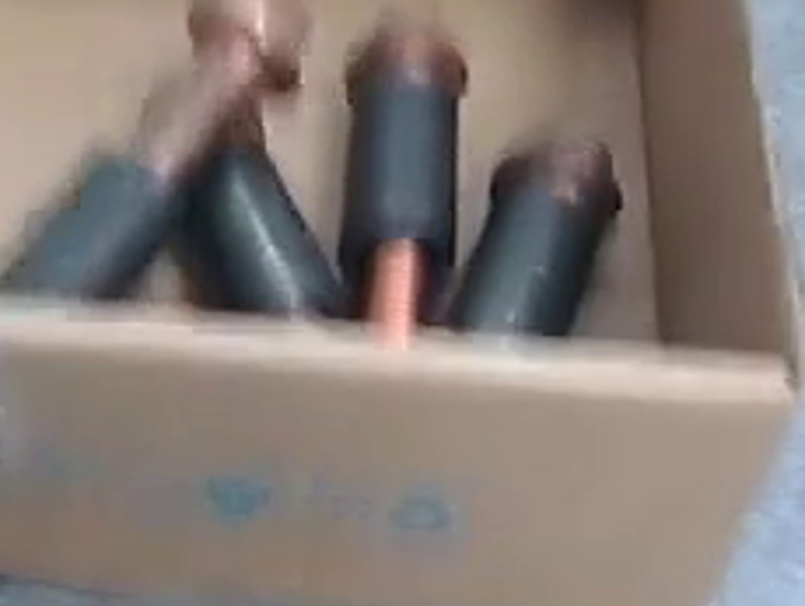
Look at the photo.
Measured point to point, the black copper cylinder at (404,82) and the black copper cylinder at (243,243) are four centimetres apart.
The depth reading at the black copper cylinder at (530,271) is twenty-three centimetres.
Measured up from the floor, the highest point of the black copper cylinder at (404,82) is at two centimetres.
